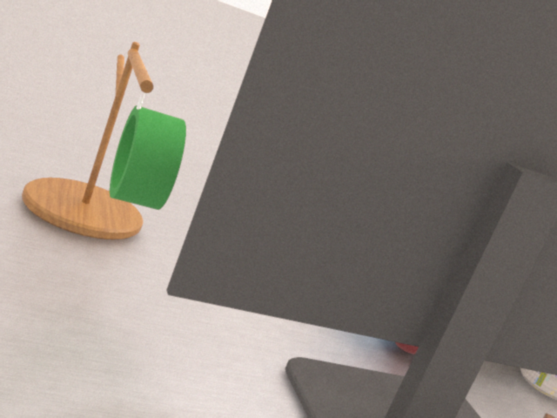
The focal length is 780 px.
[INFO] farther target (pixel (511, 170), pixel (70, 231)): pixel (70, 231)
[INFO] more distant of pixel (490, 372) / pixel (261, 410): pixel (490, 372)
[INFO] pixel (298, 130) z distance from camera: 61.1 cm
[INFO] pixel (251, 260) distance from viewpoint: 64.5 cm
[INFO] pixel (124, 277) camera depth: 84.8 cm
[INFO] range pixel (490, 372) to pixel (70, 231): 54.4 cm
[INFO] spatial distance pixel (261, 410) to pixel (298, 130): 26.0 cm
